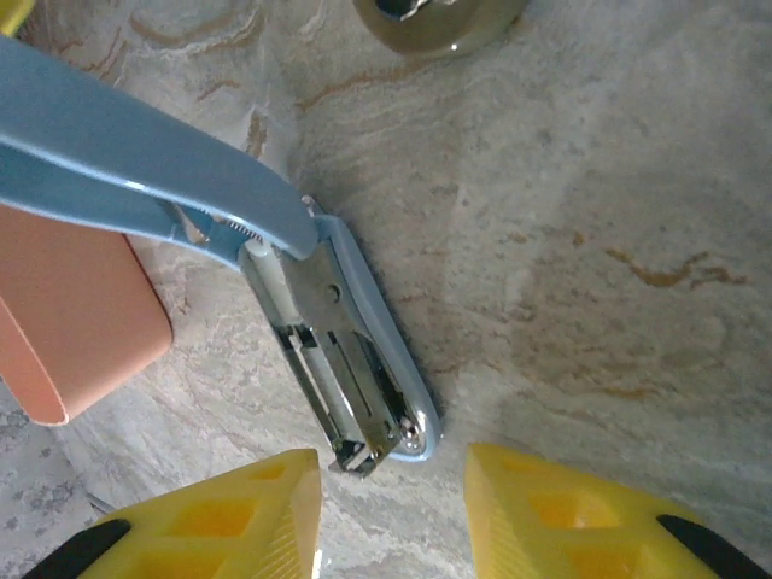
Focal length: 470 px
is it lined up with the stapler at (350, 362) within 1.9 inches or not
(A) No (B) Yes
=> B
